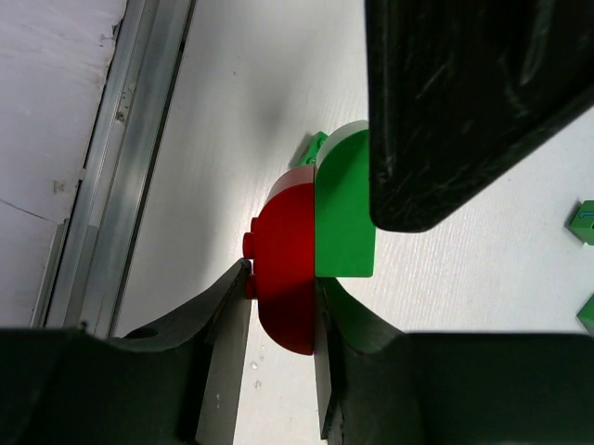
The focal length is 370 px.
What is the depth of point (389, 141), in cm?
6.9
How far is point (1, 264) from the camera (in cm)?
22.3
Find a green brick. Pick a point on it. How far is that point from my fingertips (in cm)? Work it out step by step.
Where the fingertips would meet: at (281, 268), depth ≈ 14.9 cm
Green brick: at (345, 219), depth ≈ 11.0 cm
Ahead = object depth − fingertip depth = 11.0 − 14.9 = -3.9 cm
Right of the fingertips ≈ 2.1 cm
Down from the fingertips ≈ -1.9 cm
Distance = √(ahead² + right² + down²) = √((-3.9)² + 2.1² + (-1.9)²) = 4.8 cm
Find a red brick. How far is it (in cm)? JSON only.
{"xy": [288, 269], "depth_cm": 11.6}
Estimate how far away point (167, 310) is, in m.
0.255
